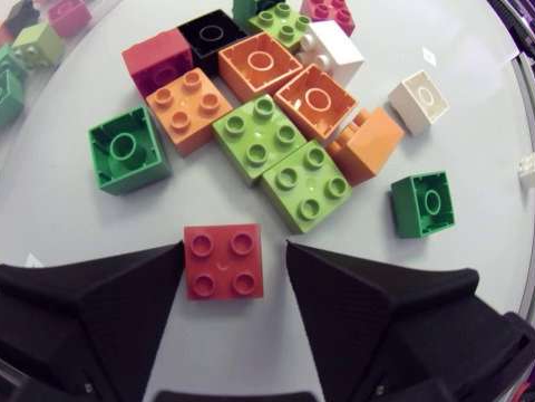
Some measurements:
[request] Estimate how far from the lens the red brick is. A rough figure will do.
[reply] 4 inches
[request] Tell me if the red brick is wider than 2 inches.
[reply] no
